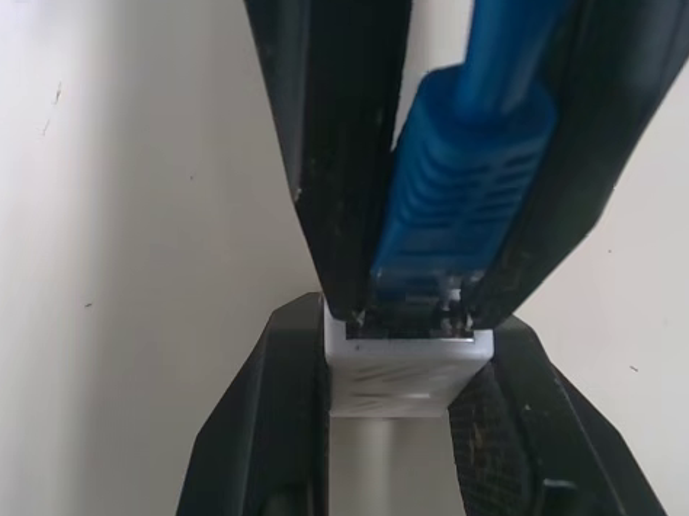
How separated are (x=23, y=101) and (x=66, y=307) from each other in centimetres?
4.5

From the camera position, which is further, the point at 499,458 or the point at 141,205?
the point at 141,205

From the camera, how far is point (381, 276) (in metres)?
0.06

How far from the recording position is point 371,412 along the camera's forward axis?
0.09 meters

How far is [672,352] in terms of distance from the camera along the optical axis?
0.10m

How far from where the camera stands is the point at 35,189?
108 mm

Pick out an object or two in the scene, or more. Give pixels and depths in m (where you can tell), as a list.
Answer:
- blue cable (468, 188)
- white coupler (404, 371): 0.075 m

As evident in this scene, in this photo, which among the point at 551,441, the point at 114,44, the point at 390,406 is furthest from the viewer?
the point at 114,44

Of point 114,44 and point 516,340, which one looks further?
point 114,44

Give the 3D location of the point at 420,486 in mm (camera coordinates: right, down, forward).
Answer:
(12, 37, 93)

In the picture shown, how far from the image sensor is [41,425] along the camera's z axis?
0.10 metres

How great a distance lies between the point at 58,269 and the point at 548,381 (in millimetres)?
85

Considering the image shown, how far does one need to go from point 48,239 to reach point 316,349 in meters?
0.06

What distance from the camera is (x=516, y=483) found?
0.206ft

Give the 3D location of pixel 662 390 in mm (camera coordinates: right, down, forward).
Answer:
(57, 24, 102)

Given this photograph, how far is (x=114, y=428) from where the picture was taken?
0.10m

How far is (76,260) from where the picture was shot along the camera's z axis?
104 mm

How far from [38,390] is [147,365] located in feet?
0.06
